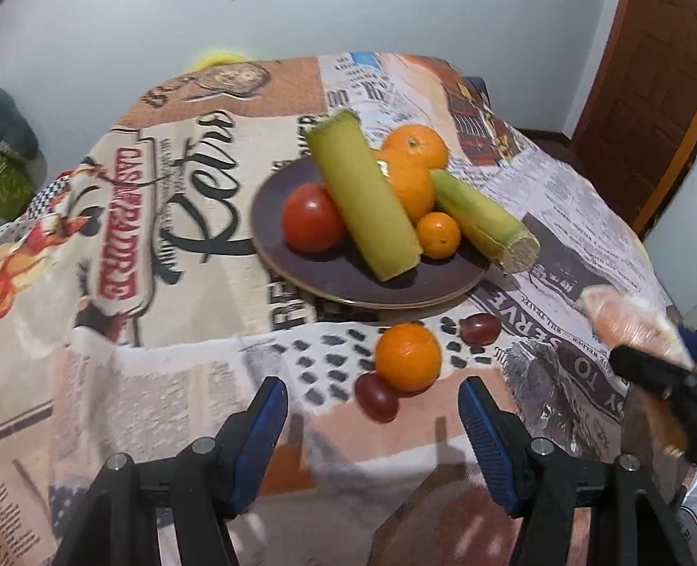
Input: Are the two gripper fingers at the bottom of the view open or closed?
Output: The gripper at the bottom is open.
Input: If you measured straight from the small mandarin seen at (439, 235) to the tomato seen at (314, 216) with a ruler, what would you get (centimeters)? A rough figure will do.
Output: 9 centimetres
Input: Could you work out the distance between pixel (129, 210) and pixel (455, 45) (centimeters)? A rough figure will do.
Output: 152 centimetres
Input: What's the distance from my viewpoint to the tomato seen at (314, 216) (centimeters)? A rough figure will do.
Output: 20 centimetres
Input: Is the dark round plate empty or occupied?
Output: Occupied
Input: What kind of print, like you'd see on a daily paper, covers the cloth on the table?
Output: Newspaper
